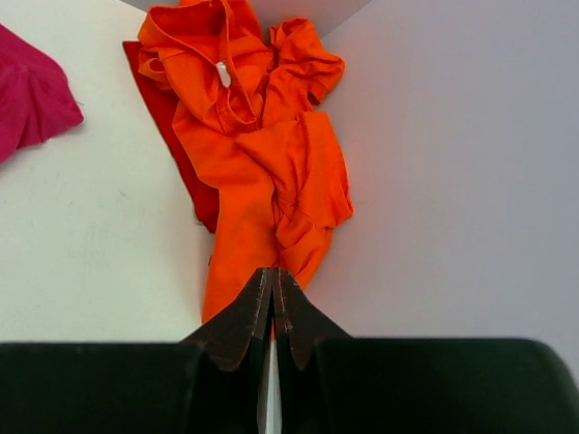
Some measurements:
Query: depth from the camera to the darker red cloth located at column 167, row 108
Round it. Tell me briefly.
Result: Estimated at 48 cm.
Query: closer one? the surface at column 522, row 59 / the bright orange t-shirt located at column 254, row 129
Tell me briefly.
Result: The surface at column 522, row 59.
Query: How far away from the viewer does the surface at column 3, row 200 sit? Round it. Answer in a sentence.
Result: I'd say 36 cm.
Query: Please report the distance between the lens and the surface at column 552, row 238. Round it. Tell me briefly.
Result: Roughly 35 cm from the viewpoint.
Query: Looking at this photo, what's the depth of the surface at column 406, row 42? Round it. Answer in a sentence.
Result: Its depth is about 49 cm.
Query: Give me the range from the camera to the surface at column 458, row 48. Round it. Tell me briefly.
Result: Looks like 44 cm.
